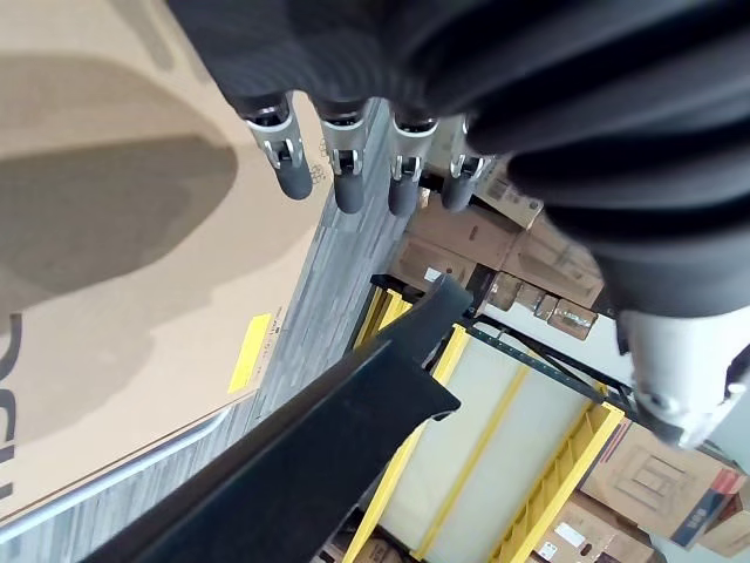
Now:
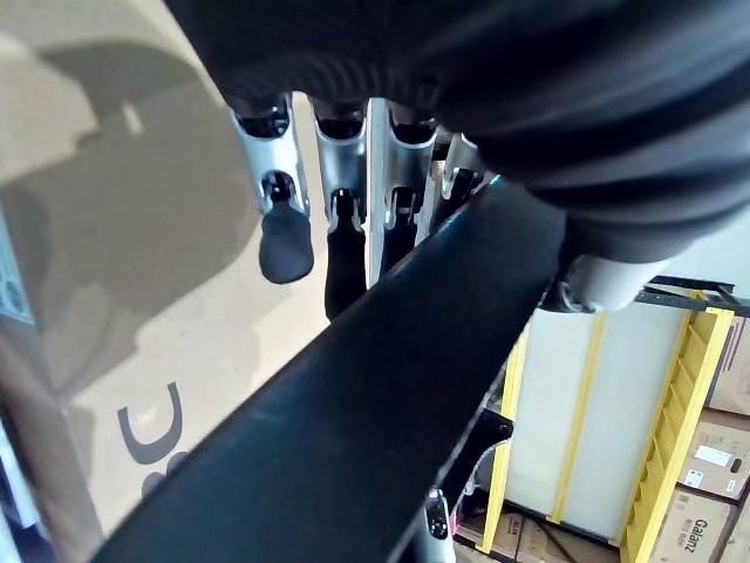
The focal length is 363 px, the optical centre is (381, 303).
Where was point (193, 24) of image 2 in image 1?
on the gripper
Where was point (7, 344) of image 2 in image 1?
out of view
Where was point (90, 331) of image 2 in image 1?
out of view
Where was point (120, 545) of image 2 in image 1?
on the gripper
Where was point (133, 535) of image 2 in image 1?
on the gripper
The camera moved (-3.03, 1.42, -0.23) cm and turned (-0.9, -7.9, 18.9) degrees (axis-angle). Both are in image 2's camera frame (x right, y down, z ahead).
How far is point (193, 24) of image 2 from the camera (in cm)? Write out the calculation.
Same point in image 1: it moves with the camera, so can't triangulate
Depth ≈ 6.7 cm
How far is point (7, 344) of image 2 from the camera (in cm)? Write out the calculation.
Same point in image 1: out of view, so can't triangulate
Depth ≈ 20.2 cm
